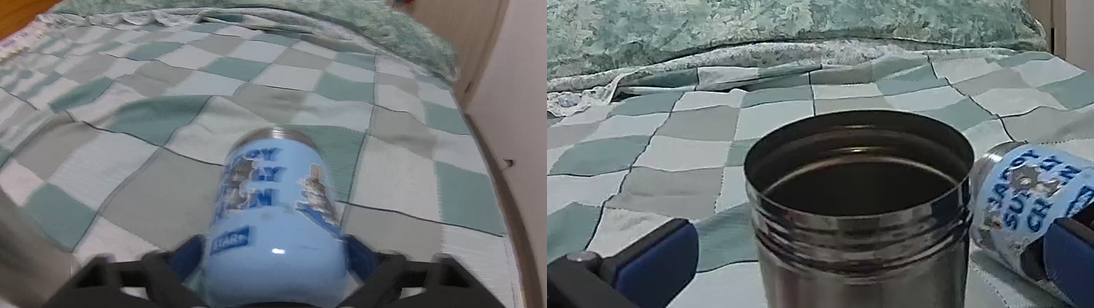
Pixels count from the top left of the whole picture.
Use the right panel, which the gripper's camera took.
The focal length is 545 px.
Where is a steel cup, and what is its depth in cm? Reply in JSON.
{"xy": [860, 243], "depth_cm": 12.4}
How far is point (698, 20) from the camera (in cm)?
90.9
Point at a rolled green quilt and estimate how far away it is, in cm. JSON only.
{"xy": [657, 25], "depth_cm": 90.1}
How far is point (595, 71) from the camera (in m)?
0.840
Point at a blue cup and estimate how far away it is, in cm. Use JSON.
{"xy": [1034, 192], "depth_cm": 29.6}
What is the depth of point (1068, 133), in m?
0.518
